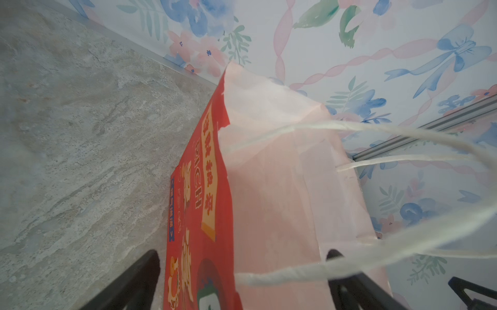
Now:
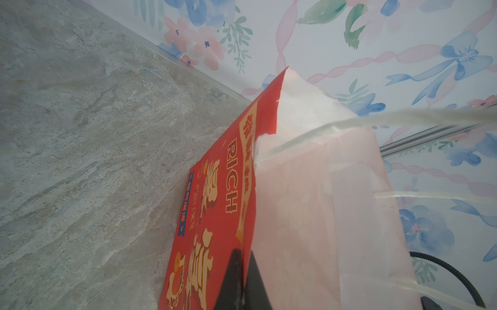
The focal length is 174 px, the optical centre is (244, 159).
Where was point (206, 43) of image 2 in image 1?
[208, 52]
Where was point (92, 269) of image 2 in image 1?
[114, 263]
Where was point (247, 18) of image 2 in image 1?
[245, 26]
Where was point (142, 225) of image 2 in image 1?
[155, 223]
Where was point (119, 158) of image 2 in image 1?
[133, 162]
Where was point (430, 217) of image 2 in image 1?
[437, 209]
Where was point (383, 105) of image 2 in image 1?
[383, 100]
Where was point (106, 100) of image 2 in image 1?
[119, 111]
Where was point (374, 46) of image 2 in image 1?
[370, 44]
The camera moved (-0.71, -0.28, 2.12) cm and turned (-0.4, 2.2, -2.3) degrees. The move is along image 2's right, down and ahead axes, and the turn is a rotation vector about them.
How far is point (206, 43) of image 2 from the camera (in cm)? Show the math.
In image 1: (208, 52)
Lens distortion: small, but non-square pixels can throw off triangulation
Depth by eye ~ 41.3 cm
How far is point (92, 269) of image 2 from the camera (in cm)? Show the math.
In image 1: (114, 263)
Lens distortion: small, but non-square pixels can throw off triangulation
Depth by eye ~ 22.9 cm
